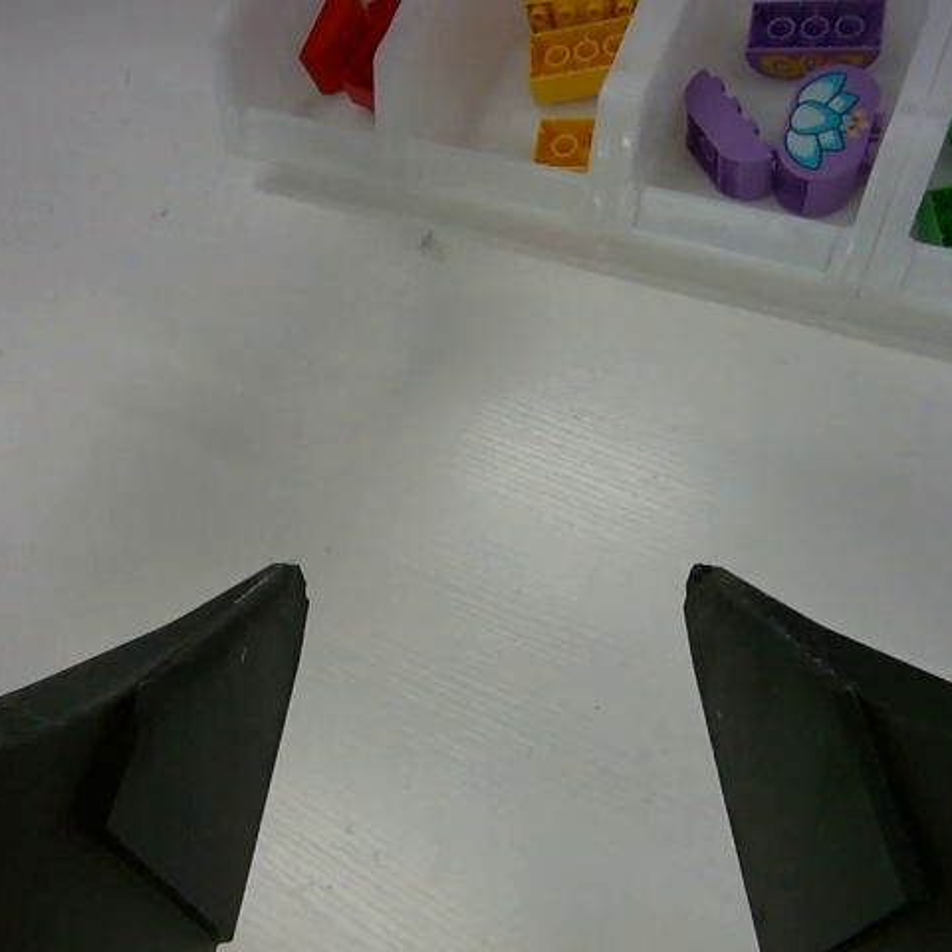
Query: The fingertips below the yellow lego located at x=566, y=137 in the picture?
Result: Yes.
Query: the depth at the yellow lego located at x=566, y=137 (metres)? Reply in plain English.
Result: Relative to the camera, the yellow lego located at x=566, y=137 sits at a depth of 0.405 meters.
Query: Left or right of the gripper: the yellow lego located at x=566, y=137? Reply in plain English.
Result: Horizontally, the yellow lego located at x=566, y=137 is offset from the gripper to the right.
